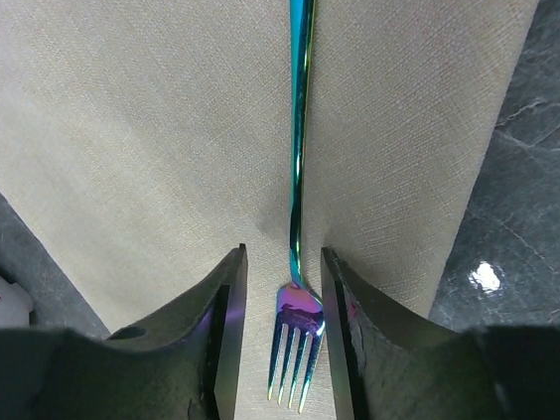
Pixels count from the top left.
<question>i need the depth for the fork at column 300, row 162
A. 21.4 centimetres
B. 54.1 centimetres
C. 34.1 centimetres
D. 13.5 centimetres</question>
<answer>D. 13.5 centimetres</answer>
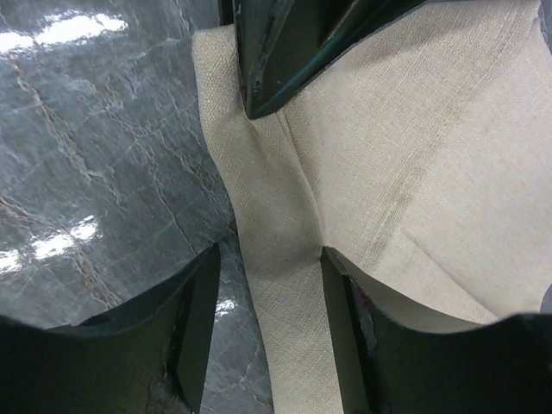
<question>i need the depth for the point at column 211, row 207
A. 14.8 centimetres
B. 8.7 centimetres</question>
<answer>A. 14.8 centimetres</answer>
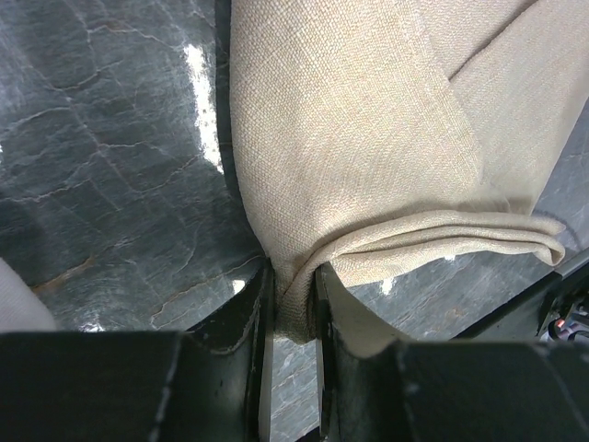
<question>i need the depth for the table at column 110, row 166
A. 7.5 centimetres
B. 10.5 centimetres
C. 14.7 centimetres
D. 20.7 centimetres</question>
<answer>B. 10.5 centimetres</answer>
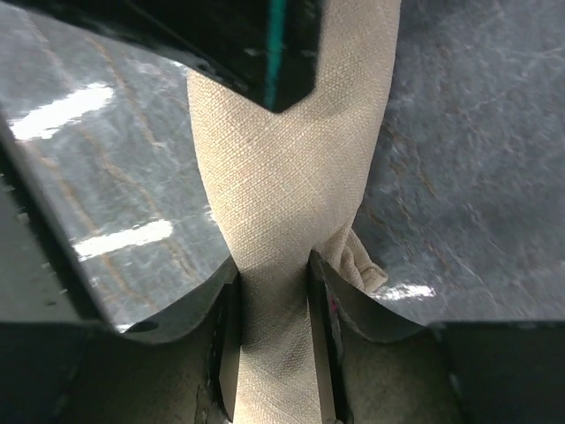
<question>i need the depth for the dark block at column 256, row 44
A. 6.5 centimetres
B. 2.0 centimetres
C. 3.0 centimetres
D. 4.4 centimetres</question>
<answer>A. 6.5 centimetres</answer>
